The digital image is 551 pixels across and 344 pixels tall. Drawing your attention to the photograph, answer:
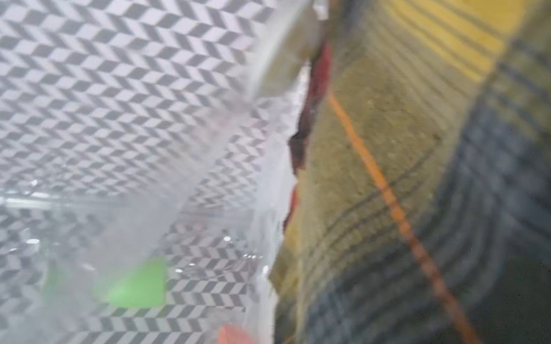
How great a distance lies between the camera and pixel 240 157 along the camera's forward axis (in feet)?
2.19

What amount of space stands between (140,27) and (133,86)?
0.11 meters

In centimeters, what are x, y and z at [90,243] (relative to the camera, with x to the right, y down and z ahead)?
(-37.8, 13.3, 75.0)

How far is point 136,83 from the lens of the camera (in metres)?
0.55

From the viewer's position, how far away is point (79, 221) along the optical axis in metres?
0.76

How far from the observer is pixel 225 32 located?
47.5 cm

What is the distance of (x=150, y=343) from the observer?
2.359 feet

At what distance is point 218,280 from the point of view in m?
0.79

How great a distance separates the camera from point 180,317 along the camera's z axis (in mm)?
757

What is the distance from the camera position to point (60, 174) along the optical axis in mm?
728

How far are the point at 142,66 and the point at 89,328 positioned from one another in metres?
0.47

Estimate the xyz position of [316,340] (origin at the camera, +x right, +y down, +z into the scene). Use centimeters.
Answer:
(1.4, 5.3, 12.4)

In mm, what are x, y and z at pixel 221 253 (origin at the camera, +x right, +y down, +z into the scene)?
(-118, 168, 810)

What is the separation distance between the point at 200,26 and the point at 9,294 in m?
0.60

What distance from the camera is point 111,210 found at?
2.584 feet
